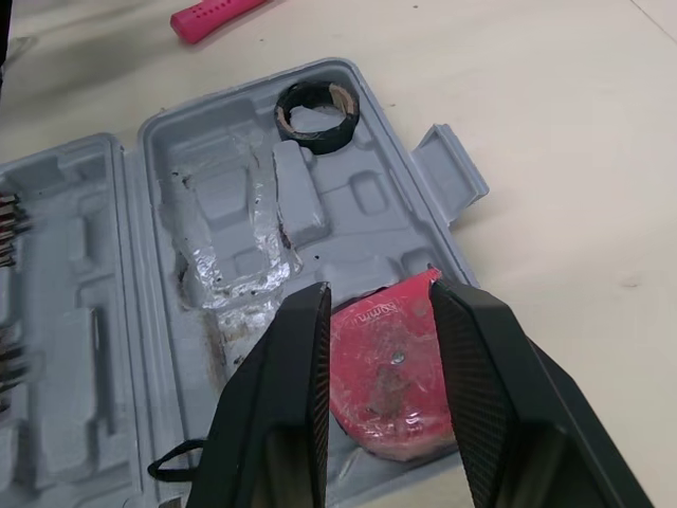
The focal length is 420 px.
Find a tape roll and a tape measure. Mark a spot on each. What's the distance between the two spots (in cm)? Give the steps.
Tape roll: pixel (317, 111), depth ≈ 22.7 cm
Tape measure: pixel (387, 365), depth ≈ 14.6 cm
Gap in the image plane ≈ 12.1 cm
Depth gap = 22.7 - 14.6 = 8.1 cm
Straight-line distance = sqrt(gap in the image plane^2 + depth gap^2) = sqrt(12.1^2 + 8.1^2) = 14.6 cm
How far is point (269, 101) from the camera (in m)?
0.224
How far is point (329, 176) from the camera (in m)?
0.205
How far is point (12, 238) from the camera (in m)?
0.205
